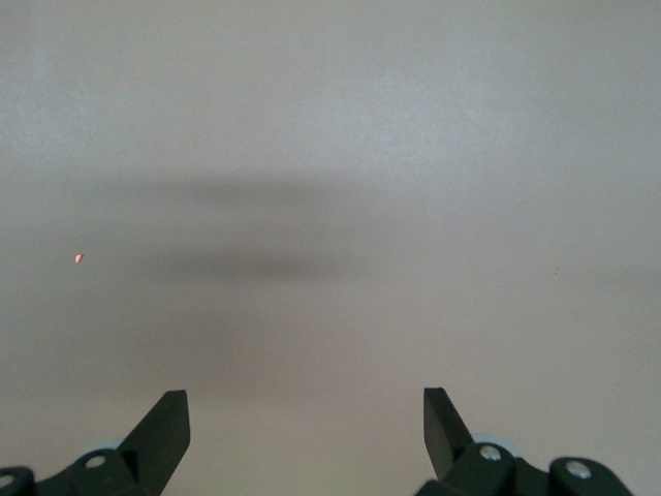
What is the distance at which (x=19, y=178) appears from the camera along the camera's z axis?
1.721 feet

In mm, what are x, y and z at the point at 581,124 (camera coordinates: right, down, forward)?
(310, -156, 493)

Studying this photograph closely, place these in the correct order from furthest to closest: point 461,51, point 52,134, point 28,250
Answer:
point 28,250, point 52,134, point 461,51

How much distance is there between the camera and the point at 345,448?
2.004 ft

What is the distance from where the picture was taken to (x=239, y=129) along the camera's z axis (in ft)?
1.65

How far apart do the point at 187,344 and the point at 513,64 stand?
56.9 centimetres

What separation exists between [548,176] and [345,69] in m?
0.29

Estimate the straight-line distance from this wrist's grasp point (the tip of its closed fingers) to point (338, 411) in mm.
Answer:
469

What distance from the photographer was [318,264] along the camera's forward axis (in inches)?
21.38

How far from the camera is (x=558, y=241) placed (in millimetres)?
528

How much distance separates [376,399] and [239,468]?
0.25 meters

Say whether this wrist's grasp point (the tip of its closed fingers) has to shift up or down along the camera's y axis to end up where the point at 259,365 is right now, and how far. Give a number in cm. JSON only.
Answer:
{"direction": "down", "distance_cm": 10.9}

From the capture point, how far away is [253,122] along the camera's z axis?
50.2 centimetres

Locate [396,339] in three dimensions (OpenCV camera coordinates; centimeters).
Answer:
(8.9, 12.7, 56.6)

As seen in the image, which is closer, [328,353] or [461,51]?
[461,51]

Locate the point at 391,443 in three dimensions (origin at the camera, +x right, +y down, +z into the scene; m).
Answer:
(0.090, 0.296, 0.606)

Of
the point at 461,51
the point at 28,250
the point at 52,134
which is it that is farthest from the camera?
the point at 28,250

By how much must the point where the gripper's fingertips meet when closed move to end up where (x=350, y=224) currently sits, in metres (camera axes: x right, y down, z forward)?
(0.034, -0.093, 0.366)

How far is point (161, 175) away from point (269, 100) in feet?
0.56

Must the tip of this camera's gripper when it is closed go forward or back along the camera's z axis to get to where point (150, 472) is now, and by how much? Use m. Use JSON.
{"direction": "back", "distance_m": 0.045}

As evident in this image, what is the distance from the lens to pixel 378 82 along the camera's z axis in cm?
48.7

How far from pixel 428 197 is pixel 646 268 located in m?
0.31

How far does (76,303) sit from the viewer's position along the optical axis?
0.56m

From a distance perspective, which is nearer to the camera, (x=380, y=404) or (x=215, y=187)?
(x=215, y=187)

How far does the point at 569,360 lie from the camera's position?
56.8 centimetres

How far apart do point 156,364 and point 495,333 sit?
49.1cm

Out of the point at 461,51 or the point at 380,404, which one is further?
the point at 380,404
